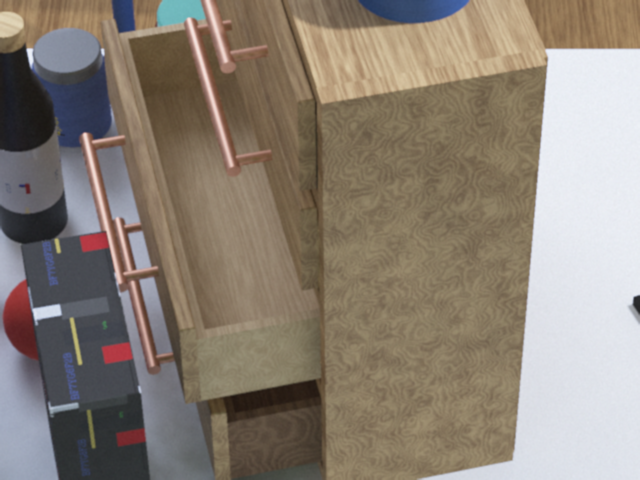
Report the point-to-point distance between the box at x=85, y=359 and the jar at x=74, y=83. Measure in m. Roughly is fine.
=> about 0.5 m
Range to the box at x=85, y=359 in m? Roughly is fine.
=> about 1.7 m
The spot at pixel x=423, y=374 to the spot at pixel x=123, y=102, how far in m? Roughly is fine.
=> about 0.3 m
